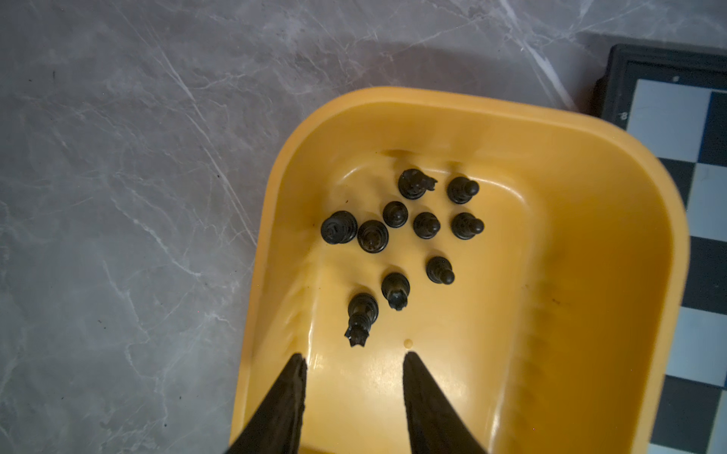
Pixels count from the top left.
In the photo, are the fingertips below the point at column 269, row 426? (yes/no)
no

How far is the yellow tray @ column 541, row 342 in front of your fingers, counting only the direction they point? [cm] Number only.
4

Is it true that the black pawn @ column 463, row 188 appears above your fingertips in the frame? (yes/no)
yes

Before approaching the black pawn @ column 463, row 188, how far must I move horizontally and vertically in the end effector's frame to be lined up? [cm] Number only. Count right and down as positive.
(6, -4)

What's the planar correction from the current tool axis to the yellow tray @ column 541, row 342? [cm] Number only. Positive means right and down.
(11, 4)

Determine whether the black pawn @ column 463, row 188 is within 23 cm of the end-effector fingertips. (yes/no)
yes

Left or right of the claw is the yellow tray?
right

